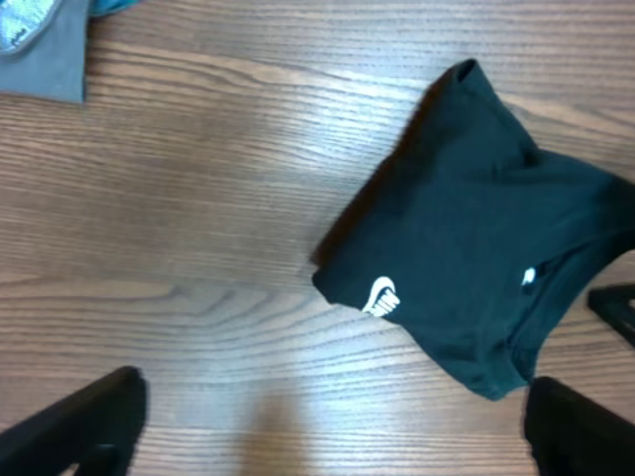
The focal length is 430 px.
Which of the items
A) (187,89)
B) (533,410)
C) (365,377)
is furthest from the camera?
(365,377)

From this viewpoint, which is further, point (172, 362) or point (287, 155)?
point (172, 362)

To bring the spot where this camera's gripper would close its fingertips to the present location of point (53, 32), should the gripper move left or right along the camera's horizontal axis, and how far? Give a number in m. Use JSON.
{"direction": "left", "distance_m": 0.137}

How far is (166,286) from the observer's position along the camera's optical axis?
321mm

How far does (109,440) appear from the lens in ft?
0.272

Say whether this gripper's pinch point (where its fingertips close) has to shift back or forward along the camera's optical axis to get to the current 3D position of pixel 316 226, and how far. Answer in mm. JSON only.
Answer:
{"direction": "forward", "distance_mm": 223}

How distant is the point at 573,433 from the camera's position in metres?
0.074

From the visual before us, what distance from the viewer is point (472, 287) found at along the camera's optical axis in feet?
1.062

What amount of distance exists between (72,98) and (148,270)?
125 mm

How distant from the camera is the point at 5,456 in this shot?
0.196 feet

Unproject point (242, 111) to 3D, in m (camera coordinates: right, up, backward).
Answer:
(-0.051, 0.086, -0.296)

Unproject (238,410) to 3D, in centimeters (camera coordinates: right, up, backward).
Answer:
(-6.3, -13.9, -35.0)

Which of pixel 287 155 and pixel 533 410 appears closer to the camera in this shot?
pixel 533 410

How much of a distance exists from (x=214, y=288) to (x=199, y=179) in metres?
0.082

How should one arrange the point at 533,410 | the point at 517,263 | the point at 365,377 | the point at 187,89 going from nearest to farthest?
the point at 533,410
the point at 187,89
the point at 517,263
the point at 365,377

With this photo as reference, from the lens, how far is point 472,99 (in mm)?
299

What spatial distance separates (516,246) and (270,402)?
230mm

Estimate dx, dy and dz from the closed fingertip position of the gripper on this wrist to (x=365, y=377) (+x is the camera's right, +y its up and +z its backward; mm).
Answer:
(36, -81, -256)

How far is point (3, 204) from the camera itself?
300 mm

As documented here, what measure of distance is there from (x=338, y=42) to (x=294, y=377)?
0.253 metres

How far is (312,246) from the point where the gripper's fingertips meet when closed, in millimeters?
228

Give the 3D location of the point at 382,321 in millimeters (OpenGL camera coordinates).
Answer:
(52, -67, -341)

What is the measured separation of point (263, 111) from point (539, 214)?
21.4 cm

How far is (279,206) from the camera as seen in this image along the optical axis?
313mm

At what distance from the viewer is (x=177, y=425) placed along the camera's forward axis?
34.9 centimetres

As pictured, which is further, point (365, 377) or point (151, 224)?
point (365, 377)

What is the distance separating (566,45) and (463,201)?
13.5 cm
